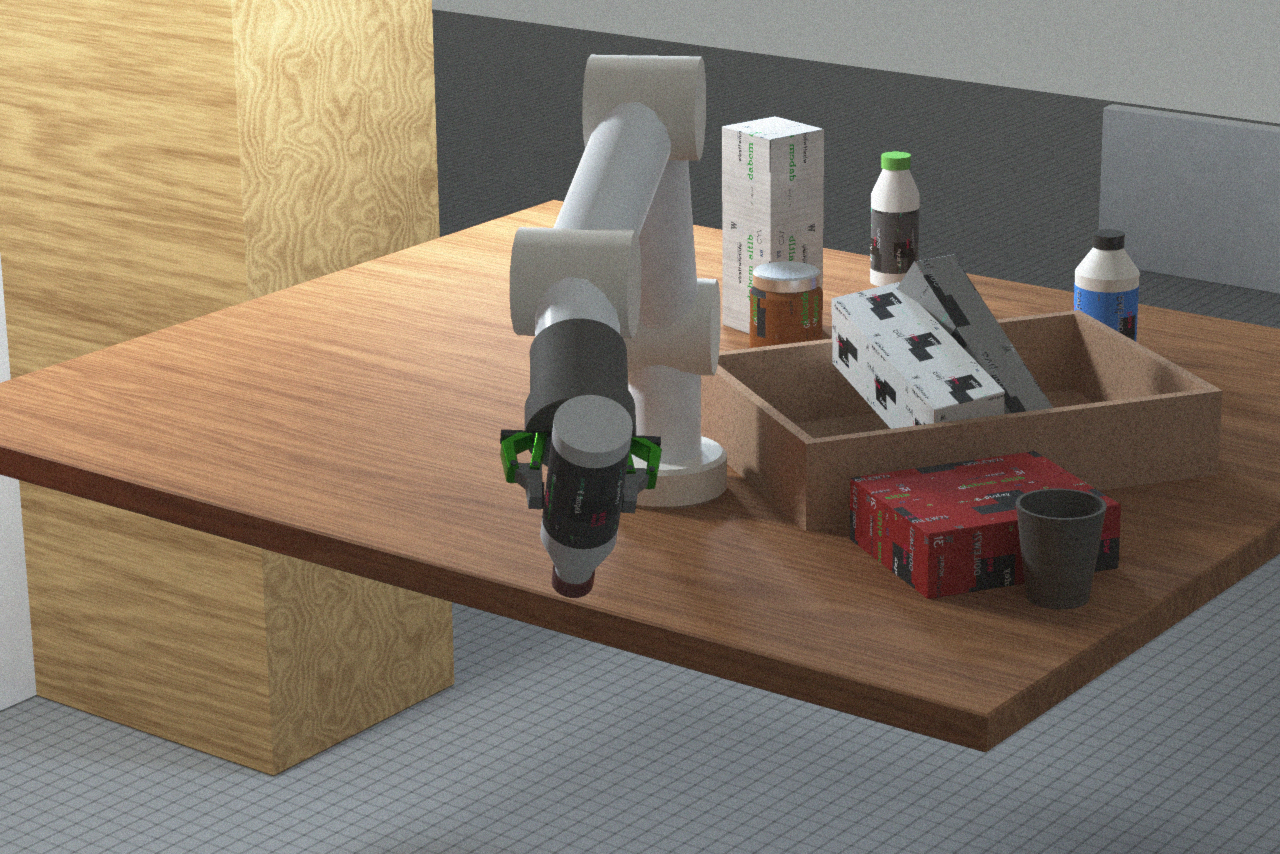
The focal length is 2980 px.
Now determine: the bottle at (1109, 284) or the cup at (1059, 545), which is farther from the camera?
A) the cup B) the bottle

B

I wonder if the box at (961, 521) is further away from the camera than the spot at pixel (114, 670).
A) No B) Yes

A

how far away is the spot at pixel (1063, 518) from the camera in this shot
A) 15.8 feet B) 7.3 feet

B

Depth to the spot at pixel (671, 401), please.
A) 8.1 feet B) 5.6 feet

A

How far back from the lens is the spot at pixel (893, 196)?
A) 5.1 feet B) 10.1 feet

B

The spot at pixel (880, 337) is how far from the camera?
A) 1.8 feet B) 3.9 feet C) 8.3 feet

C

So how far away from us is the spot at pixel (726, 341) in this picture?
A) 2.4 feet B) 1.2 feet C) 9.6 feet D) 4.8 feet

C

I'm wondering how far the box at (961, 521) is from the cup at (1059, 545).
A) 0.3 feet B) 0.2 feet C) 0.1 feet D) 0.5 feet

A

